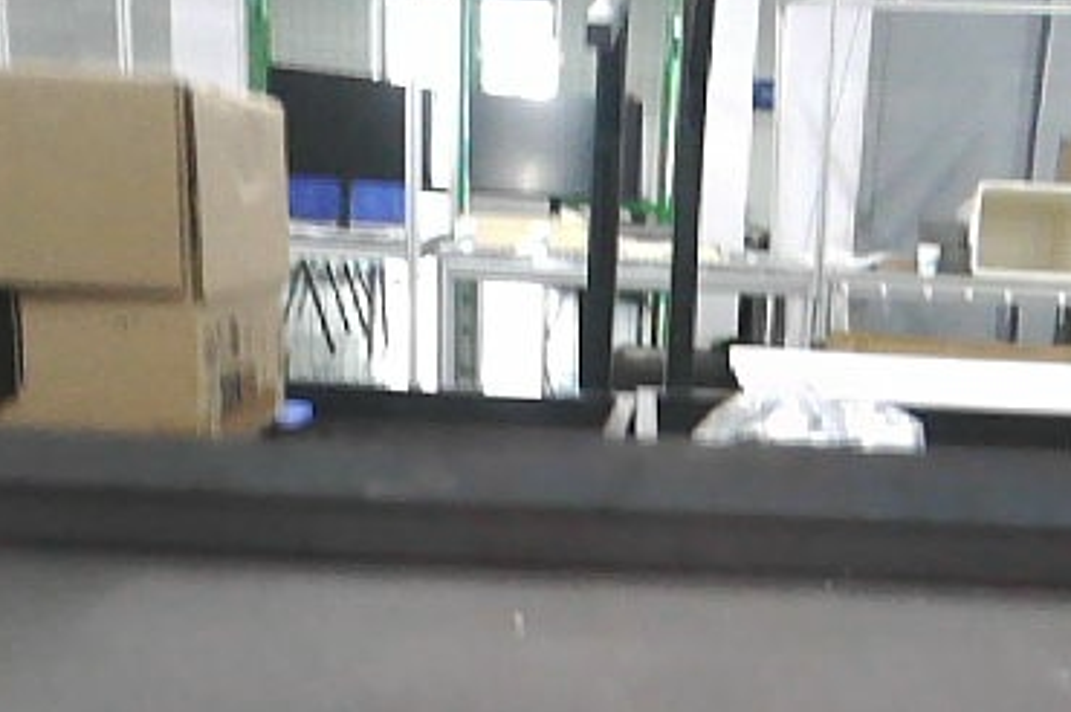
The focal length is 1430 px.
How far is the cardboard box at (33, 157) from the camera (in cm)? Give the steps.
Real size ~ 13.1 cm
Opposite edges: (26, 286), (38, 72)
Apparent size = sqrt((38 - 26)**2 + (286 - 72)**2) = 214 px
Depth = focal length * real size / apparent size = 1430 * 13.1 / 214 = 87.5 cm
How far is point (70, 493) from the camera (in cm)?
90.8
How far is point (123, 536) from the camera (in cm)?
91.8
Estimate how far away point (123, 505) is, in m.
0.910
